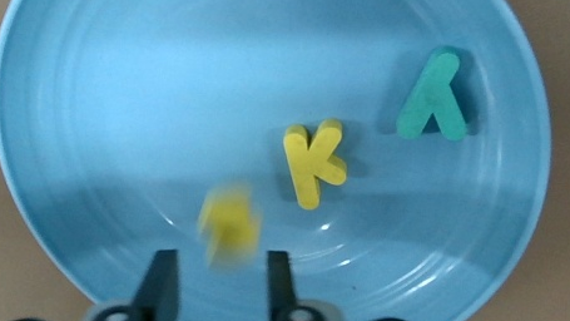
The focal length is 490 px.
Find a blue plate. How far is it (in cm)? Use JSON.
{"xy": [98, 40], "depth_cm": 18.0}
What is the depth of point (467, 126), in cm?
16.8
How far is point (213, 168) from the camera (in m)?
0.19
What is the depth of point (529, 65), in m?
0.14
